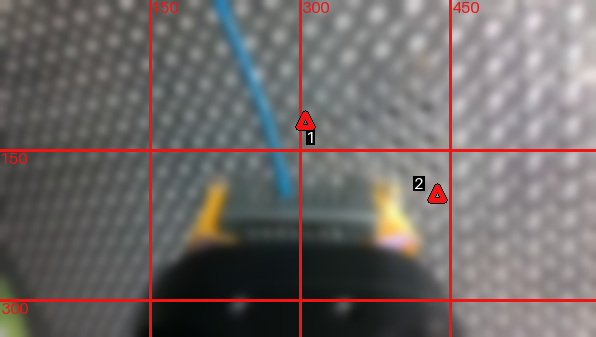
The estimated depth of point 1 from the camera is 31.0 cm.
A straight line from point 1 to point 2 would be 10.9 cm long.
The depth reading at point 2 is 30.6 cm.
